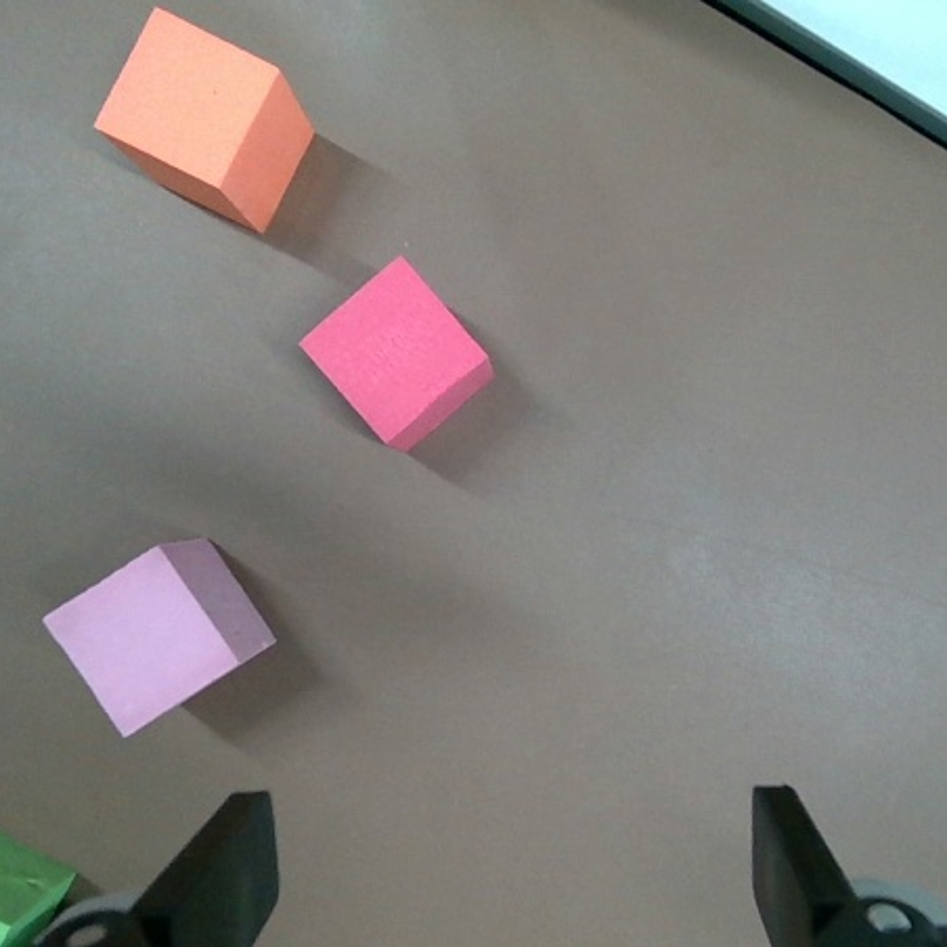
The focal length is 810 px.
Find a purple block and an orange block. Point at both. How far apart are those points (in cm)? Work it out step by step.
Purple block: at (170, 623), depth ~ 34.9 cm
Orange block: at (202, 114), depth ~ 34.8 cm
Offset in the image plane ~ 22.1 cm
Depth offset = 34.9 - 34.8 = 0.1 cm
Distance = sqrt(offset in the image plane**2 + depth offset**2) = sqrt(22.1**2 + 0.1**2) = 22.1 cm
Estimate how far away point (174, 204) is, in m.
0.408
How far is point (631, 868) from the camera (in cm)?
42.1
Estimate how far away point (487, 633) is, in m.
0.417
